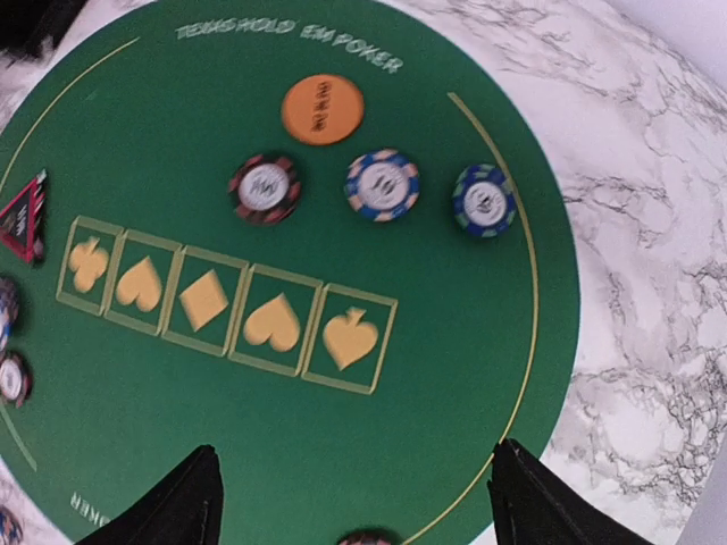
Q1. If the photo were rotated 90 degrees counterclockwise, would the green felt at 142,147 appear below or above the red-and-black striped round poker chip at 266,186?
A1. below

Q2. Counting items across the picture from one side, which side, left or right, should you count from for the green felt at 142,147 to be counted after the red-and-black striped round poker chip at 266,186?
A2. right

